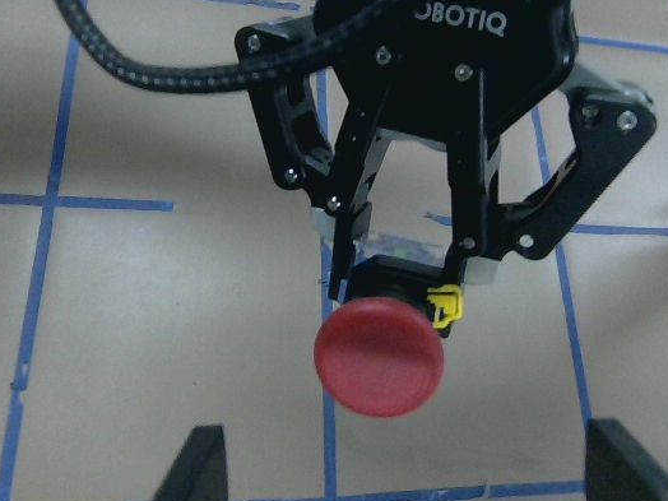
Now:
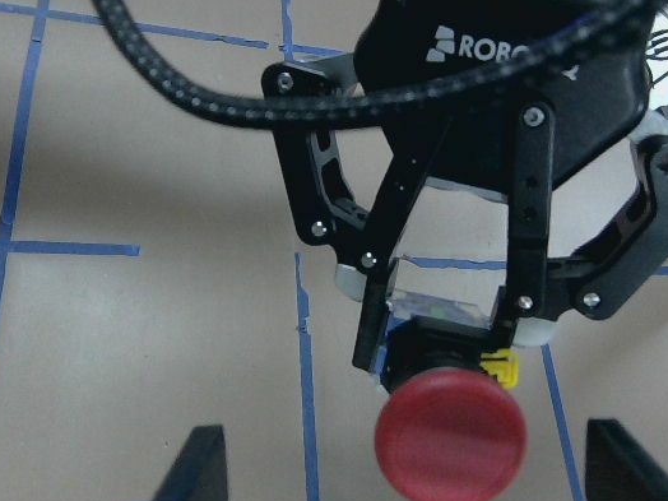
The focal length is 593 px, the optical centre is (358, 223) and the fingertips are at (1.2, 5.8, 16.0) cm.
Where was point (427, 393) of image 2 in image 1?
[355, 316]
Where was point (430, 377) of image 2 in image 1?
[359, 303]
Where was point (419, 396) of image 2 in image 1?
[348, 318]
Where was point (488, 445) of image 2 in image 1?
[408, 362]
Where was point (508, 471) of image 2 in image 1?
[426, 385]
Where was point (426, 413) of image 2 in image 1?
[356, 333]
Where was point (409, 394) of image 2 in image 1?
[341, 316]
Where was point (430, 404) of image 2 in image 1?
[358, 326]
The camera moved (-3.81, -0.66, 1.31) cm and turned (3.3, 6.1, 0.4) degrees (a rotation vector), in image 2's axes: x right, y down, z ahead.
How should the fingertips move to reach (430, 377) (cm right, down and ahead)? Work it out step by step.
In image 1: (359, 303)
Lens distortion: small
Corrected for the turn = (359, 303) rotated by (-3.3, -6.1, -0.4) degrees = (296, 339)
Disparity in x = 296 - 430 = -134 px
Pixels from centre = 296 - 358 = -62 px
Depth = (focal length * move right - pixels from centre * move ahead) / disparity = (593 * (-3.81) - (-62) * 1.31) / (-134) = (-2259.33 - (-81.22)) / (-134) = -2178.11 / (-134) = 16.3 cm
Right of the camera = (x - centre x) * depth / focal length = (430 - 358) * 16.3 / 593 = 2.0 cm
Down from the camera = (y - centre y) * depth / focal length = (377 - 223) * 16.3 / 593 = 4.2 cm
Offset = (right, down, depth) - fingertips = (2.0, 4.2, 16.3) - (1.2, 5.8, 16.0) = (0.8, -1.6, 0.3) cm
If I closed now, would that point be between the fingertips? maybe
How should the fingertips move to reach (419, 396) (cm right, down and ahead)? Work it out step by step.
In image 1: (348, 318)
Lens distortion: small
Corrected for the turn = (348, 318) rotated by (-3.3, -6.1, -0.4) degrees = (285, 355)
Disparity in x = 285 - 419 = -134 px
Pixels from centre = 285 - 358 = -73 px
Depth = (focal length * move right - pixels from centre * move ahead) / disparity = (593 * (-3.81) - (-73) * 1.31) / (-134) = (-2259.33 - (-95.63)) / (-134) = -2163.7 / (-134) = 16.1 cm
Right of the camera = (x - centre x) * depth / focal length = (419 - 358) * 16.1 / 593 = 1.7 cm
Down from the camera = (y - centre y) * depth / focal length = (396 - 223) * 16.1 / 593 = 4.7 cm
Offset = (right, down, depth) - fingertips = (1.7, 4.7, 16.1) - (1.2, 5.8, 16.0) = (0.5, -1.1, 0.1) cm
If I closed now, would that point be between the fingertips? maybe
